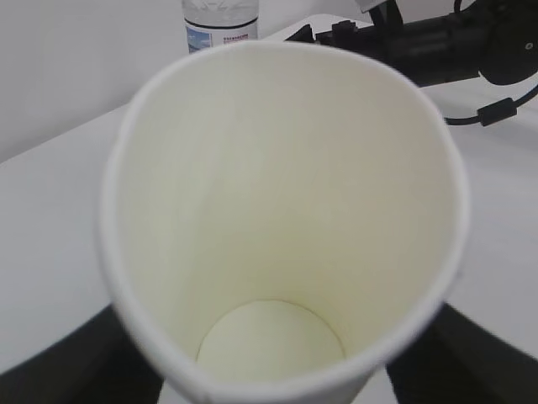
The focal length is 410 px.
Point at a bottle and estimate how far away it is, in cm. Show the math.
Pixel: (220, 20)
Edge pixels: (185, 26), (257, 26)
Size in the image = 257 - 185 = 72 px
Actual size ≈ 6.4 cm
Distance = focal length · actual size / size in the image = 410 · 6.4 / 72 = 36.4 cm
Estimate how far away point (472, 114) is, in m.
0.494
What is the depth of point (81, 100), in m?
0.493
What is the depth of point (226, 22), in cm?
35.2
